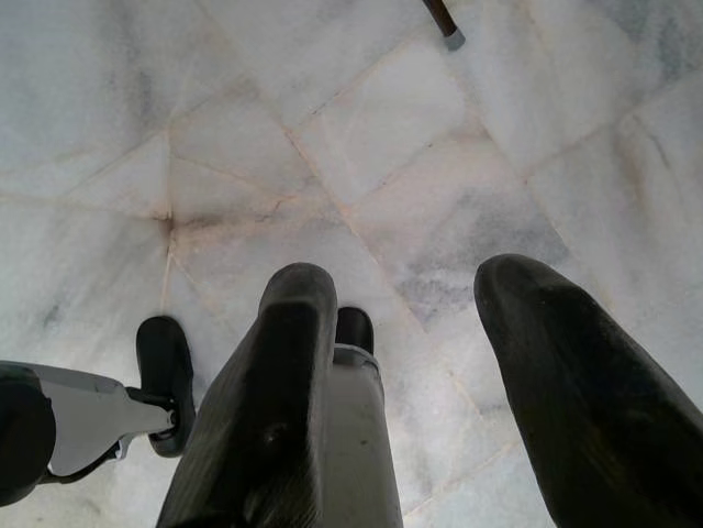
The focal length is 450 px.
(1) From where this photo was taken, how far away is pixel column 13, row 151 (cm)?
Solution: 64 centimetres.
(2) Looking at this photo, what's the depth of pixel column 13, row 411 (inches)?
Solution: 12 inches.
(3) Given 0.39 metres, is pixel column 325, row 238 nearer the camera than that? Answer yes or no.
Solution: No.
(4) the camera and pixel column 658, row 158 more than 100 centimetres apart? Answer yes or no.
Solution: No.
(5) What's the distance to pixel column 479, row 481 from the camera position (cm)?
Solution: 63 centimetres.
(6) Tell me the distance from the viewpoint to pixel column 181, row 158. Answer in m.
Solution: 0.64 metres.
